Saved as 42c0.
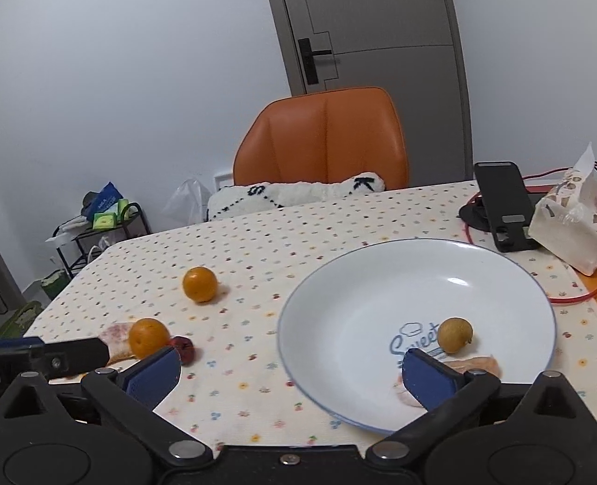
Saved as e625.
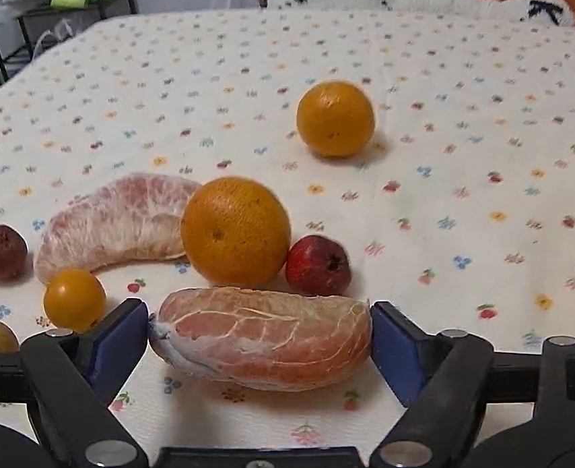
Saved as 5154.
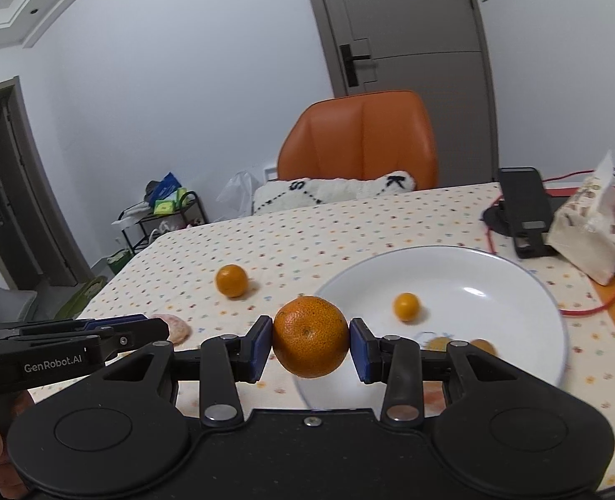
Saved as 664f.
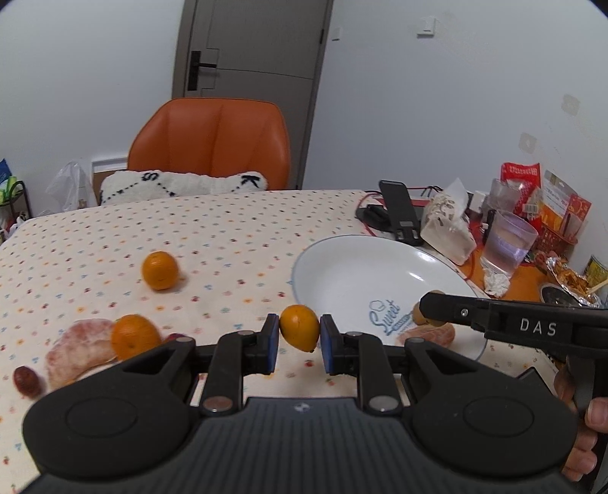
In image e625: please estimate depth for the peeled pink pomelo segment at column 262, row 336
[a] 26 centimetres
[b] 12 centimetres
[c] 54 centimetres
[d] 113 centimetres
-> [b] 12 centimetres
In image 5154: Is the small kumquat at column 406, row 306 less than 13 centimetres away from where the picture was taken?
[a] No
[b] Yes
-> [a] No
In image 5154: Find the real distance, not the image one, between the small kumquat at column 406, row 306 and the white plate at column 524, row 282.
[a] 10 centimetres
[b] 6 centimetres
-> [a] 10 centimetres
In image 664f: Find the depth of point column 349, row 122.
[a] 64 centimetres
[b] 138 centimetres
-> [b] 138 centimetres
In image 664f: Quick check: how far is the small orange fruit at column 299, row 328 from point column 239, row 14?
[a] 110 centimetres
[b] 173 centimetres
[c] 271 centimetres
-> [b] 173 centimetres
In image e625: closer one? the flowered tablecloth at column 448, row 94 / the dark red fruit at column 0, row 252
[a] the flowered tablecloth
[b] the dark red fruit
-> [b] the dark red fruit
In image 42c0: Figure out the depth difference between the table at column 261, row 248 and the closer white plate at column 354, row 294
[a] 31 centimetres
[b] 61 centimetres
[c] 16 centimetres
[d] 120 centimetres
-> [c] 16 centimetres
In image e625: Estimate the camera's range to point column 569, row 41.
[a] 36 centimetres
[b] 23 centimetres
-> [a] 36 centimetres
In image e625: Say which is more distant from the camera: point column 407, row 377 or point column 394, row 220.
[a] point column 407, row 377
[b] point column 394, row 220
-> [b] point column 394, row 220
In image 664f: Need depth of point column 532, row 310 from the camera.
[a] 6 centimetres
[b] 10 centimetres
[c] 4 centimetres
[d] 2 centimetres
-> [b] 10 centimetres
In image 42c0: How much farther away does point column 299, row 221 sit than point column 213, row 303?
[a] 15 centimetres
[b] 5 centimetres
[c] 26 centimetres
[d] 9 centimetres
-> [a] 15 centimetres
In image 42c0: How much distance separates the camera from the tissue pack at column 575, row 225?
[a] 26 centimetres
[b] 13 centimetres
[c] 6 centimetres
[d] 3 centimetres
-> [a] 26 centimetres
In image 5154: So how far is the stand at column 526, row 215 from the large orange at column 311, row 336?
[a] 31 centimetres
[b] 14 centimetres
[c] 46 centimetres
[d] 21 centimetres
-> [a] 31 centimetres
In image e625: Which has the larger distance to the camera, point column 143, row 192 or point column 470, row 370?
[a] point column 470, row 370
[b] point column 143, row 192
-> [b] point column 143, row 192
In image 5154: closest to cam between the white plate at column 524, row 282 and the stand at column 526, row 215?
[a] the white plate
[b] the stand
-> [a] the white plate
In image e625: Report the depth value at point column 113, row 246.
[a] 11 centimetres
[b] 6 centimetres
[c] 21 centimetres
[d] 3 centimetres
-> [c] 21 centimetres
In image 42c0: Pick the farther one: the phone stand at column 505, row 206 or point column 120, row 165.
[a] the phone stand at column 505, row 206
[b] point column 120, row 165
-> [b] point column 120, row 165
